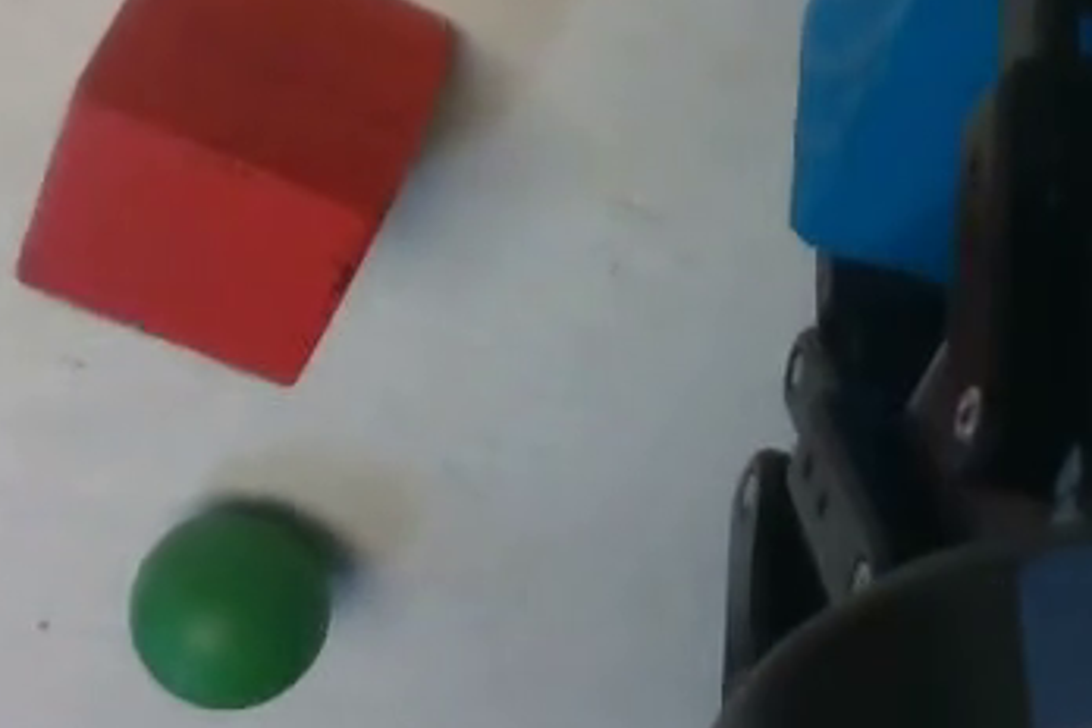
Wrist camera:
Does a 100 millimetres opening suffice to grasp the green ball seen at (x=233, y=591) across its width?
Yep.
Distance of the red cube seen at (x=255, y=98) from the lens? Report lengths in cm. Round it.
Around 29 centimetres.
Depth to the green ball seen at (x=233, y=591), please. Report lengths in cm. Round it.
Approximately 41 centimetres.
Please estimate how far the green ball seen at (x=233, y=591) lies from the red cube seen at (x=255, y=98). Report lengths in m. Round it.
It's about 0.16 metres.
